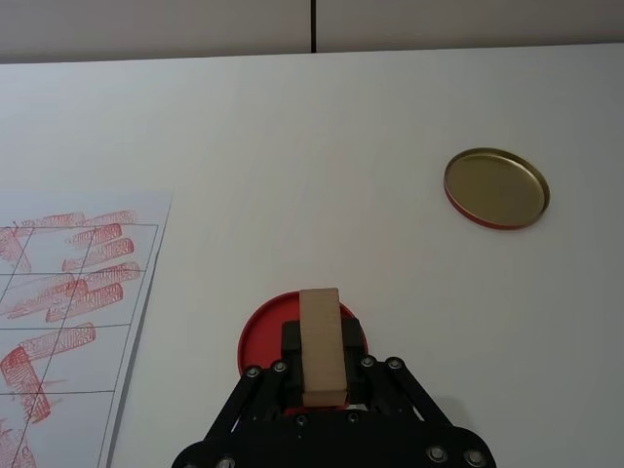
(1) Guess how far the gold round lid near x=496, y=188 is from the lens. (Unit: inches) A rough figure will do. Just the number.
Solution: 12
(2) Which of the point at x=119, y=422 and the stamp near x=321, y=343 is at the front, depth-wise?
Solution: stamp near x=321, y=343
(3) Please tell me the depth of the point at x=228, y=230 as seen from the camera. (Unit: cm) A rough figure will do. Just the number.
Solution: 28
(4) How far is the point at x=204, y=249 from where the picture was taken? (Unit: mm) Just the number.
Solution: 274
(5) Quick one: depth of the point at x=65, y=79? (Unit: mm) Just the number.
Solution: 371
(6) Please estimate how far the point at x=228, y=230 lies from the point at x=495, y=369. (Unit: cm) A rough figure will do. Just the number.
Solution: 20
